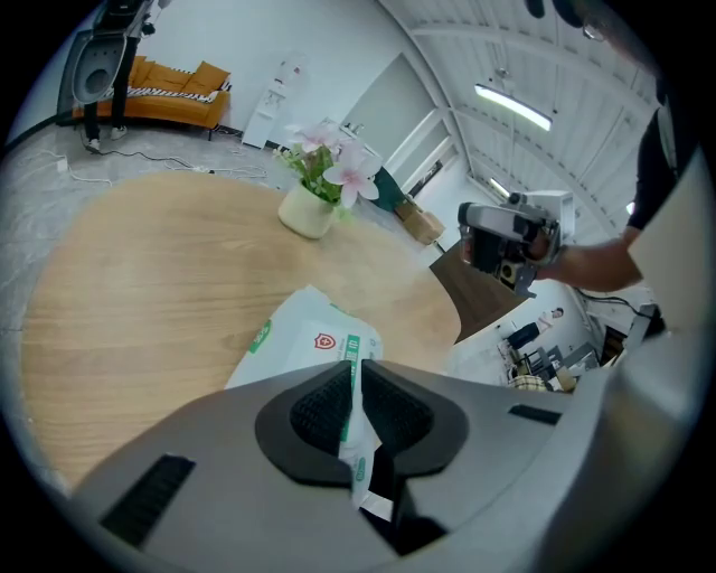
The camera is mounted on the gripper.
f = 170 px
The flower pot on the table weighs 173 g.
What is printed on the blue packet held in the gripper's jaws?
The packet is white, not blue.

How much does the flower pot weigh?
173 g

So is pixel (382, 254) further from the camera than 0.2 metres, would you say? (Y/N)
Y

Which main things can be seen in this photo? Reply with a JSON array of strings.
["wooden table", "potted flowers", "white packet", "sofa", "gripper", "ceiling lights", "cardboard box", "people"]

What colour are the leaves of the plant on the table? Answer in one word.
Green

